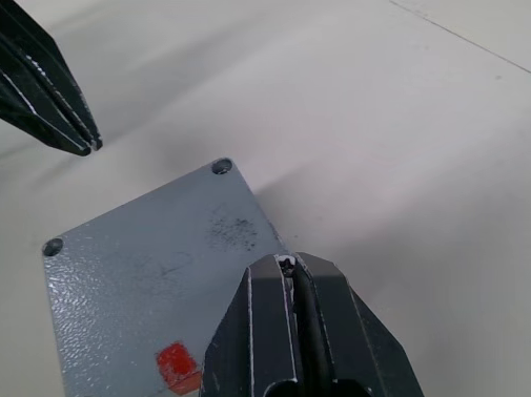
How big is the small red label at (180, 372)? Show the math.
Actual size ≈ 1.3 cm
Edge pixels: (166, 349), (192, 391)
Size in the image = √((192 − 166)² + (391 − 349)²) = 49 px
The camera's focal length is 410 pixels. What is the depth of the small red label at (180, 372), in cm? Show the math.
Distance from the camera = focal length × actual size / size in the image = 410 × 1.3 / 49 = 10.9 cm
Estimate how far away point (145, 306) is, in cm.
12.0
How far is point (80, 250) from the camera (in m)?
0.137
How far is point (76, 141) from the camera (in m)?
0.134
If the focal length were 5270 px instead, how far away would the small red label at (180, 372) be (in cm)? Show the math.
Distance from the camera = focal length × actual size / size in the image = 5270 × 1.3 / 49 = 139.8 cm
